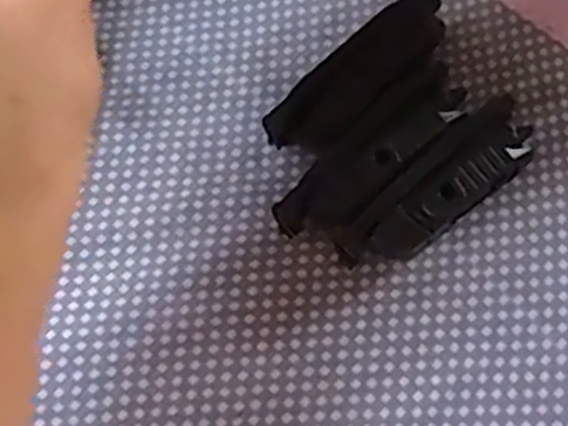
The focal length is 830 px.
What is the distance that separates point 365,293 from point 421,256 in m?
0.023

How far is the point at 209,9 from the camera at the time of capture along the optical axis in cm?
32.0

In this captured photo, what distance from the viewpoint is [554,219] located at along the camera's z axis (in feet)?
0.934

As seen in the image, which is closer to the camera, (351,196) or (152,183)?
(351,196)

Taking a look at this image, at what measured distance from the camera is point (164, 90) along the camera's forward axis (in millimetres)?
314

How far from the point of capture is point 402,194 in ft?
0.892

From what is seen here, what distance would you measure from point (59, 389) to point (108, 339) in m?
0.022

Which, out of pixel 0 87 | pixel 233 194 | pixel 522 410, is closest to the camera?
pixel 0 87

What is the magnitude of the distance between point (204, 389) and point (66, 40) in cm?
13.1

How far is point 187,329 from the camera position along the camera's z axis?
29.0cm

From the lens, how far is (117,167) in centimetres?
30.7

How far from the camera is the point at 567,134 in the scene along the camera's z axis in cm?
29.2

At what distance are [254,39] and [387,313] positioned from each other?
11.5cm

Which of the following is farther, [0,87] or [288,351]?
[288,351]

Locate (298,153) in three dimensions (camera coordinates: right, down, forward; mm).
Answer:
(6, -22, 302)

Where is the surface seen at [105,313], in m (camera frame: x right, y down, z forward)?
(-0.060, 0.033, 0.293)

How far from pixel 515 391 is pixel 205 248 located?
116mm

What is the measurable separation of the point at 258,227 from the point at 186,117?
0.167 feet

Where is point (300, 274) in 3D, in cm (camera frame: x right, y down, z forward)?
(0.6, 2.1, 29.0)

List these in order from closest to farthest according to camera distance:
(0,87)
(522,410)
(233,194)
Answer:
1. (0,87)
2. (522,410)
3. (233,194)

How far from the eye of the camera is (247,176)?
0.988 ft

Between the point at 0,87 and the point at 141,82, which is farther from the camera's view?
the point at 141,82

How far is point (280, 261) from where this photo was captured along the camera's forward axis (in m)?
0.291
